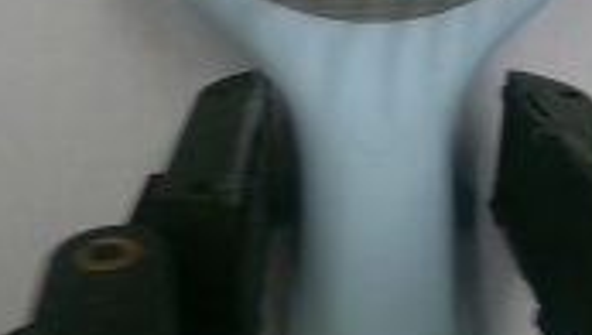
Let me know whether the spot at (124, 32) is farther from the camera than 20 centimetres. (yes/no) No
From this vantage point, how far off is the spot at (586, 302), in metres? Approx. 0.072 metres
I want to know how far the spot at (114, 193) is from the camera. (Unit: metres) Approx. 0.112 metres
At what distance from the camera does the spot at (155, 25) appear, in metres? Approx. 0.113 metres
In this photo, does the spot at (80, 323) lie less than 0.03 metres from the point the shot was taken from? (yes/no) No
